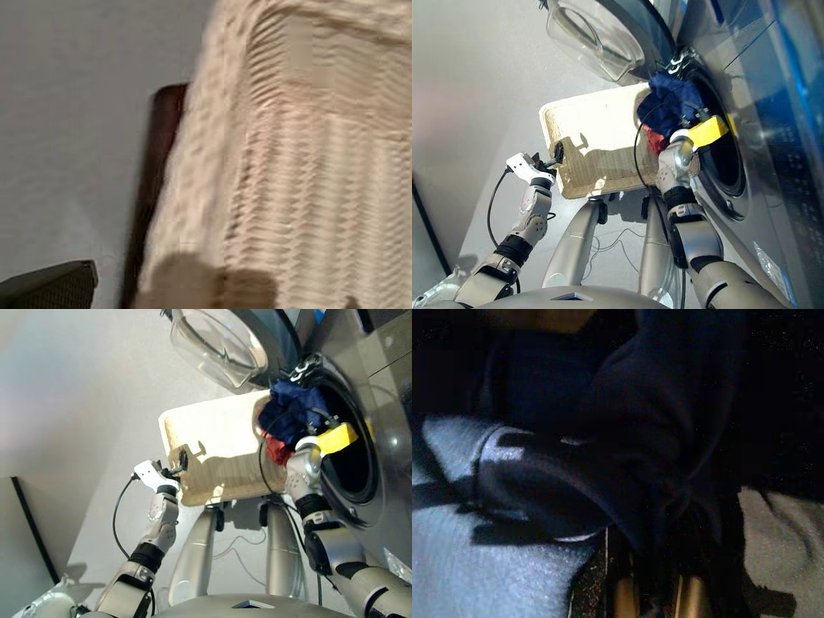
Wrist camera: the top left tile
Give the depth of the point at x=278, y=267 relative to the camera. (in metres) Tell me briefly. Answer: Its depth is about 0.231 m.
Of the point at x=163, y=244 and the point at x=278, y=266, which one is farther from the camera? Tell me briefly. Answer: The point at x=278, y=266, by depth.
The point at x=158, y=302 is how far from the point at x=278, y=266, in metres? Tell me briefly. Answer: roughly 0.075 m
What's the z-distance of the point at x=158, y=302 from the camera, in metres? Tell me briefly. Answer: Somewhere near 0.174 m.
